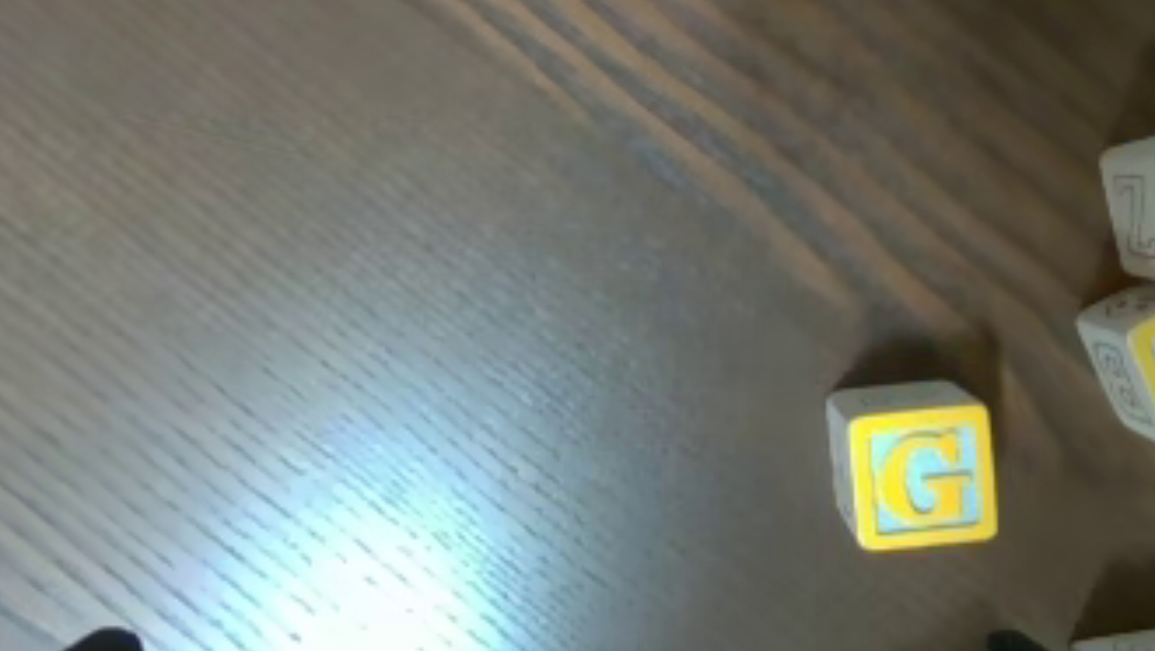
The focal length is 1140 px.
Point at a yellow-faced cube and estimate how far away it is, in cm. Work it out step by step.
Pixel: (911, 435)
Edges: (833, 473), (993, 458)
Size in pixels = √((993 - 833)² + (473 - 458)²) = 161 px
Actual size ≈ 3.4 cm
Depth = focal length × actual size / size in pixels = 1140 × 3.4 / 161 = 24.1 cm
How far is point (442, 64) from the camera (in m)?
0.275
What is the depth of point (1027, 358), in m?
0.271
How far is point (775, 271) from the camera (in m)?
0.274
